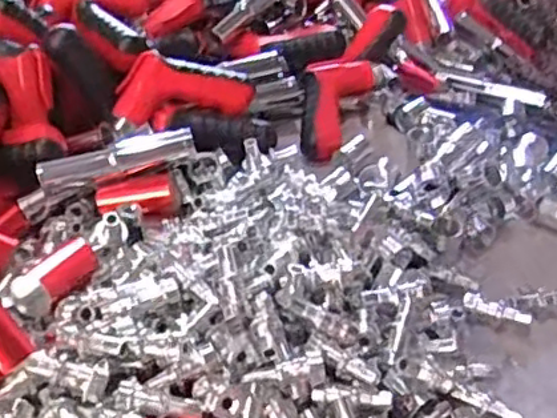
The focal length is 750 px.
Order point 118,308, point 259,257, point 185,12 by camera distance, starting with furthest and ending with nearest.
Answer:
point 185,12, point 259,257, point 118,308

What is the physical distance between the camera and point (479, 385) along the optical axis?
0.525m

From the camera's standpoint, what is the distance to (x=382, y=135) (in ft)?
2.666

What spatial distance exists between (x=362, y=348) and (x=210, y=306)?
10.7cm

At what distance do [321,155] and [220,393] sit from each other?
0.352m

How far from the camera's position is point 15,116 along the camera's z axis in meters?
0.669

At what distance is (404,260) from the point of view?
23.57 inches

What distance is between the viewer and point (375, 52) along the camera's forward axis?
33.93 inches

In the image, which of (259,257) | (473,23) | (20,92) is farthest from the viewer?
(473,23)

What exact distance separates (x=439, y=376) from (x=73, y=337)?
0.241m

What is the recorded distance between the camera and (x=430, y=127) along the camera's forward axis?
77.7 cm

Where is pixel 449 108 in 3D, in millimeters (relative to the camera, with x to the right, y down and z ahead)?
(195, -114, 845)

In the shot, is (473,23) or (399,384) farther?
(473,23)

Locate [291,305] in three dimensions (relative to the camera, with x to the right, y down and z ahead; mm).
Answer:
(9, 65, 504)

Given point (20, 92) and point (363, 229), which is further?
point (20, 92)

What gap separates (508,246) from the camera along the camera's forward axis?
662mm

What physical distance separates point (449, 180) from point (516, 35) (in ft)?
0.987

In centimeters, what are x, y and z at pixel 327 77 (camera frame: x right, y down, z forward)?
(5.2, -13.9, 79.0)

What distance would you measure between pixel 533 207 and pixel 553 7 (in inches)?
14.14

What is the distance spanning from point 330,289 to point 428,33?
0.506 m

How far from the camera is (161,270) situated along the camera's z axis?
20.50 inches

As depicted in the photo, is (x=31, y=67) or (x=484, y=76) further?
(x=484, y=76)

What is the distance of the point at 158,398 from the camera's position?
44.8 cm
